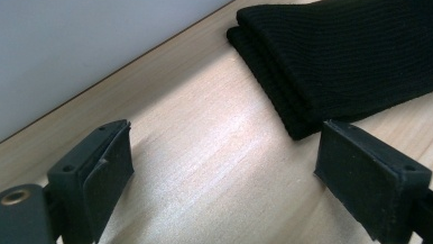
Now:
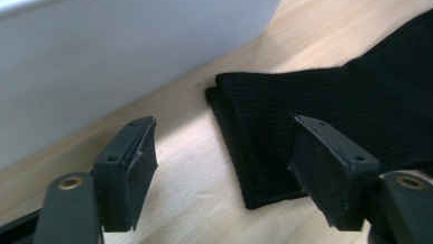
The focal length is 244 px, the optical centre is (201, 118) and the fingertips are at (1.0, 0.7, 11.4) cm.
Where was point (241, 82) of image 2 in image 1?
[269, 14]
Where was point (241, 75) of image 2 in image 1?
[269, 8]
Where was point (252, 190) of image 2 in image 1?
[293, 120]
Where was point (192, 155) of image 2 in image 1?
[216, 97]
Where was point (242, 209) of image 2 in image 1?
[287, 140]
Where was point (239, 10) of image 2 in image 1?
out of view
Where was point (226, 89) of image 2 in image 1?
[248, 24]
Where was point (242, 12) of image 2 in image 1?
out of view
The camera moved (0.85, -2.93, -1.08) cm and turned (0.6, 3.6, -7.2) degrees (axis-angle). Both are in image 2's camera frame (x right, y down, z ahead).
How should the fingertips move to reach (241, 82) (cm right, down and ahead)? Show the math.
Same point in image 1: (269, 14)
Lens distortion: small
Corrected for the turn = (269, 14) rotated by (-0.6, -3.6, 7.2) degrees = (265, 27)
Parallax in y = 27 - 82 = -55 px
Pixels from centre = 27 - 118 = -91 px
Depth = (focal length * move down - pixels from centre * move ahead) / parallax = (244 * (-2.93) - (-91) * (-1.08)) / (-55) = (-714.92 - 98.28) / (-55) = -813.2 / (-55) = 14.8 cm
Right of the camera = (x - centre x) * depth / focal length = (241 - 201) * 14.8 / 244 = 2.4 cm
Down from the camera = (y - centre y) * depth / focal length = (82 - 118) * 14.8 / 244 = -2.2 cm
From the fingertips = (right, down, depth) - fingertips = (2.4, -2.2, 14.8) - (1.0, 0.7, 11.4) = (1.4, -2.9, 3.4) cm
Would closing now pinch that exact spot? no
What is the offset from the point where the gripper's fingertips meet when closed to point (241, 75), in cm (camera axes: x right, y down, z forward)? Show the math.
Same point in image 1: (269, 8)
Lens distortion: small
Corrected for the turn = (269, 8) rotated by (-0.6, -3.6, 7.2) degrees = (265, 21)
Parallax in y = 21 - 75 = -54 px
Pixels from centre = 21 - 118 = -97 px
Depth = (focal length * move down - pixels from centre * move ahead) / parallax = (244 * (-2.93) - (-97) * (-1.08)) / (-54) = (-714.92 - 104.76) / (-54) = -819.68 / (-54) = 15.2 cm
Right of the camera = (x - centre x) * depth / focal length = (241 - 201) * 15.2 / 244 = 2.5 cm
Down from the camera = (y - centre y) * depth / focal length = (75 - 118) * 15.2 / 244 = -2.7 cm
From the fingertips = (right, down, depth) - fingertips = (2.5, -2.7, 15.2) - (1.0, 0.7, 11.4) = (1.5, -3.4, 3.8) cm
Would closing now pinch that exact spot? no
